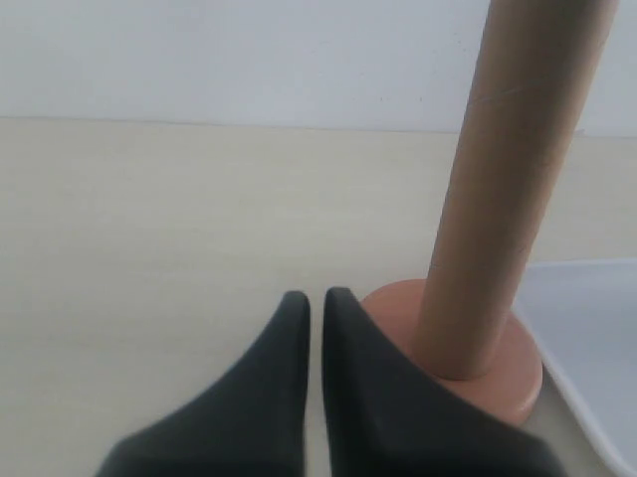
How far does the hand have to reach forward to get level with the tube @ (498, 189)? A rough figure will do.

12 centimeters

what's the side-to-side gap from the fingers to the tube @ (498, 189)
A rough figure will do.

8 centimeters to the right

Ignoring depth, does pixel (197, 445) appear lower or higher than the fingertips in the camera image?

lower

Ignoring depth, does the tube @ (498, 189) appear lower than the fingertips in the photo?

no

